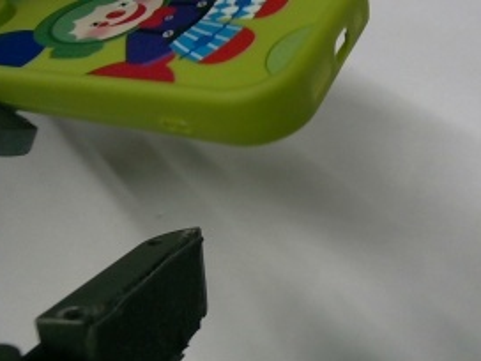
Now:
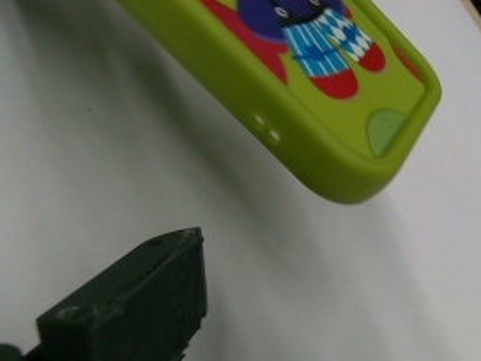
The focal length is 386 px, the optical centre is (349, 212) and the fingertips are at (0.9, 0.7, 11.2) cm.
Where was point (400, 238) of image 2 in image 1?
[480, 161]
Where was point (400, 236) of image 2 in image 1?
[480, 159]
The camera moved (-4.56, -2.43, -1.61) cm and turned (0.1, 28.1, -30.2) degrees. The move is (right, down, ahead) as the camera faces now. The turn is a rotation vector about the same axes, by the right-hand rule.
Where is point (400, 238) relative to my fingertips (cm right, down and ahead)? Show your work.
Same point in image 1: (480, 161)
Lens distortion: small
With the camera's turn undone = (480, 161) rotated by (-0.1, -28.1, 30.2) degrees = (301, 185)
Parallax in x = 301 - 400 = -99 px
Pixels from centre = 301 - 349 = -48 px
Depth = (focal length × move right - pixels from centre × move ahead) / parallax = (386 × (-4.56) - (-48) × (-1.61)) / (-99) = (-1760.16 - 77.28) / (-99) = -1837.44 / (-99) = 18.6 cm
Right of the camera = (x - centre x) × depth / focal length = (400 - 349) × 18.6 / 386 = 2.5 cm
Down from the camera = (y - centre y) × depth / focal length = (238 - 212) × 18.6 / 386 = 1.3 cm
From the fingertips = (right, down, depth) - fingertips = (2.5, 1.3, 18.6) - (0.9, 0.7, 11.2) = (1.6, 0.6, 7.4) cm
Between the fingers? no
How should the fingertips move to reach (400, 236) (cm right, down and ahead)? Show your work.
Same point in image 1: (480, 159)
Lens distortion: small
With the camera's turn undone = (480, 159) rotated by (-0.1, -28.1, 30.2) degrees = (302, 184)
Parallax in x = 302 - 400 = -98 px
Pixels from centre = 302 - 349 = -47 px
Depth = (focal length × move right - pixels from centre × move ahead) / parallax = (386 × (-4.56) - (-47) × (-1.61)) / (-98) = (-1760.16 - 75.67) / (-98) = -1835.83 / (-98) = 18.7 cm
Right of the camera = (x - centre x) × depth / focal length = (400 - 349) × 18.7 / 386 = 2.5 cm
Down from the camera = (y - centre y) × depth / focal length = (236 - 212) × 18.7 / 386 = 1.2 cm
From the fingertips = (right, down, depth) - fingertips = (2.5, 1.2, 18.7) - (0.9, 0.7, 11.2) = (1.6, 0.5, 7.5) cm
Between the fingers? no
